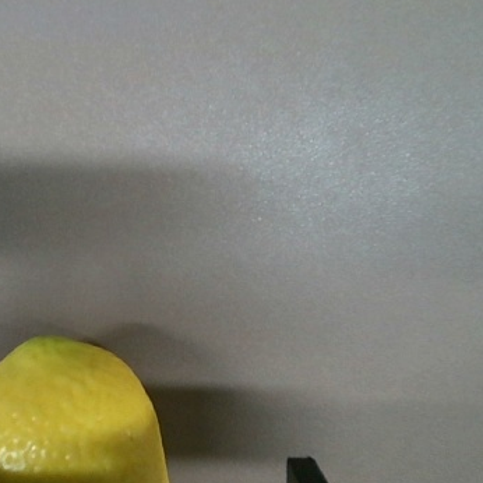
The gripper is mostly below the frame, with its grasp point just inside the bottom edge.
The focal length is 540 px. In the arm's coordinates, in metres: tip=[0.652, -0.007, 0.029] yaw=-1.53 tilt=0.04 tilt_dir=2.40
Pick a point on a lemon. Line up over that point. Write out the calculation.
Lemon: at (66, 472)
Where the gripper would land: (129, 466)
Gap right in the picture ≈ -0.016 m
Gap up in the picture ≈ 0.008 m
Picture right, in the arm's axes = (cos(yaw), sin(yaw)) = (cos(-1.53), sin(-1.53)) = (0.041, -0.999)
Picture up, in the arm's axes = (-sin(yaw), cos(yaw)) = (0.999, 0.041)
Move = gap right × picture right + gap up × picture up = -0.016 × (0.041, -0.999) + 0.008 × (0.999, 0.041) = (0.007, 0.016) m
New position = tip + move = (0.652, -0.007) + (0.007, 0.016) = (0.659, 0.009) m
Length of the move = √(0.007² + 0.016²) = 0.017 m
Lined up before moving (within 0.02 m)? 0.017 < 0.02, so yes
